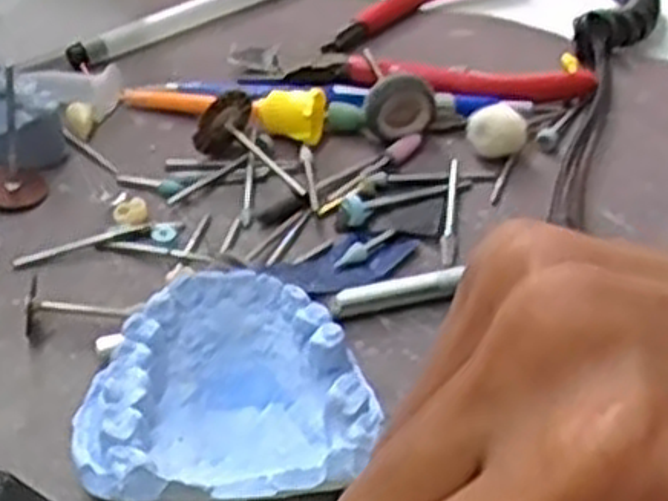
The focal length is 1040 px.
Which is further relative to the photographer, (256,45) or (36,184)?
(256,45)

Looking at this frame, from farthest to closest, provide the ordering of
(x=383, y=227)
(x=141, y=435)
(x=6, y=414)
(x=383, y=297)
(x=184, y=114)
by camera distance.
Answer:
(x=184, y=114) → (x=383, y=227) → (x=383, y=297) → (x=6, y=414) → (x=141, y=435)

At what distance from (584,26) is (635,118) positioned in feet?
0.139

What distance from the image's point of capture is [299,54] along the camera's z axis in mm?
383

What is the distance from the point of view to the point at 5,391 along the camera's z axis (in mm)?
272

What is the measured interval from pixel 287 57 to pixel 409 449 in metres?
0.240

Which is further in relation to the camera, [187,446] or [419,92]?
[419,92]

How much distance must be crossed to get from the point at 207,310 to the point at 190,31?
0.587ft

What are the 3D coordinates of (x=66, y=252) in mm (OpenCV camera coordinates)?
(-80, 0, 309)

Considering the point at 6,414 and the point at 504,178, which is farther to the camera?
the point at 504,178

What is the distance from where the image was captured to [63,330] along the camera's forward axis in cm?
28.7

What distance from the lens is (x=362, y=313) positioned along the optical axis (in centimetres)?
29.5

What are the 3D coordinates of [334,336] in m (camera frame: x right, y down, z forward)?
(0.000, 0.021, 0.252)

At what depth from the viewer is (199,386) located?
25.9cm

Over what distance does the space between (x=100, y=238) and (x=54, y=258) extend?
0.048 feet

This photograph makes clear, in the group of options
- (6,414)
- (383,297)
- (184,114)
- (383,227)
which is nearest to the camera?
(6,414)

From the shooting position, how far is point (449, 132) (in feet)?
1.182

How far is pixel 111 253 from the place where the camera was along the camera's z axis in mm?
310

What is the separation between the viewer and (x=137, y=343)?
249 millimetres

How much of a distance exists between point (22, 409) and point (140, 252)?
0.063m

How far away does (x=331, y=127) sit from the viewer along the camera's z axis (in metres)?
0.357

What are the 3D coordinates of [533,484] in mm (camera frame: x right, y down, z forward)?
(27, 32, 142)

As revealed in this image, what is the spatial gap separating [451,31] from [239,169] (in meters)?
0.122
